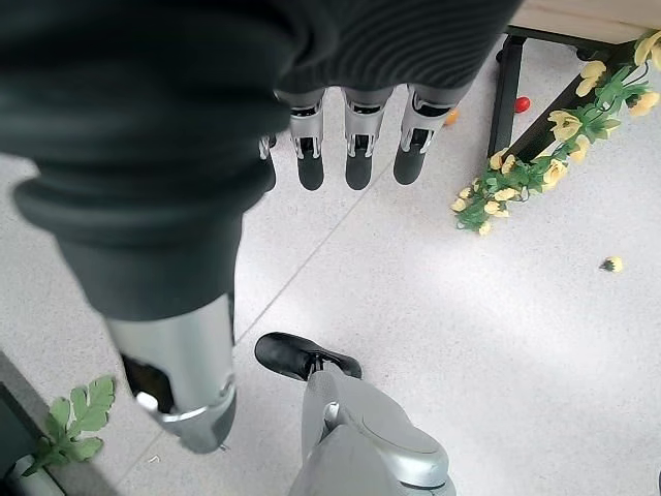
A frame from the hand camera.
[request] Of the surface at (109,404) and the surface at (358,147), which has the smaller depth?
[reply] surface at (358,147)
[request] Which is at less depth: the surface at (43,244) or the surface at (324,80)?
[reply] surface at (324,80)
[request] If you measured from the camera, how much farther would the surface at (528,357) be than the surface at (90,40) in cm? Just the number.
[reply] 52.4
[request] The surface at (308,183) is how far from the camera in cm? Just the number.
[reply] 24.1
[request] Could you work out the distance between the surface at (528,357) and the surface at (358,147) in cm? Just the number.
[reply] 54.6
